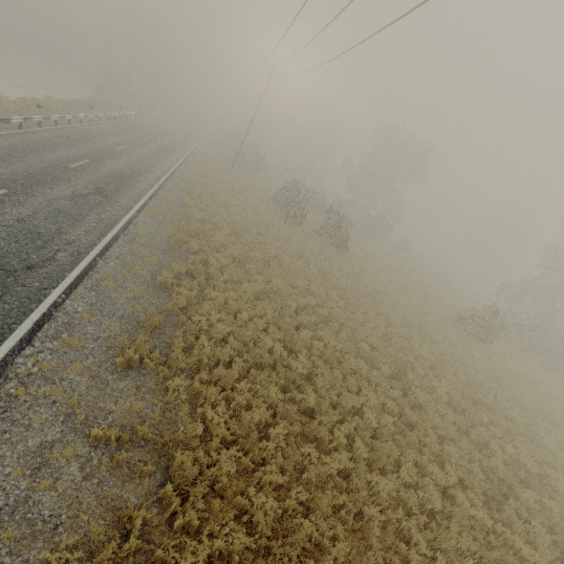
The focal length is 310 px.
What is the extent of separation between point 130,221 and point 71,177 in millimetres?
3874

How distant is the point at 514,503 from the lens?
9.11 m

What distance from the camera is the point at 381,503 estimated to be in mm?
7180

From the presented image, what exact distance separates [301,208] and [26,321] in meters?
22.8

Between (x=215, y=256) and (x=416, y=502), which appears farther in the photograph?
(x=215, y=256)

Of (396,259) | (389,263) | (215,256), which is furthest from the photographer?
(396,259)

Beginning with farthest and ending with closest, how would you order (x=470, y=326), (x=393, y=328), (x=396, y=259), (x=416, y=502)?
(x=396, y=259) > (x=470, y=326) > (x=393, y=328) > (x=416, y=502)

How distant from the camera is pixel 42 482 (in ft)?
16.1

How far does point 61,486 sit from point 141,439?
1.41 meters

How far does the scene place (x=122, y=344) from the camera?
7991mm

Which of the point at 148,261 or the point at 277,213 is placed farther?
the point at 277,213

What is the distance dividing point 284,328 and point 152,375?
213 inches

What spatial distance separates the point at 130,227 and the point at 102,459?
33.5ft

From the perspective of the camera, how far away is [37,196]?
38.8 ft

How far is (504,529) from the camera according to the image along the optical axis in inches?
309

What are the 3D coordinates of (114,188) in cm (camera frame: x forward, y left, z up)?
(1587, 857, 477)

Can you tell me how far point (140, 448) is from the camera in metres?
6.04

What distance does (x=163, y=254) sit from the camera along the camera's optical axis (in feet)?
42.2

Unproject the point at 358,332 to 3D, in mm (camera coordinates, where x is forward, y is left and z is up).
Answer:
(14667, -3728, -2425)

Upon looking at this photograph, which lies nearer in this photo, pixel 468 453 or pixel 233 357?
pixel 233 357

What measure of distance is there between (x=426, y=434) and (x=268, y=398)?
5899mm
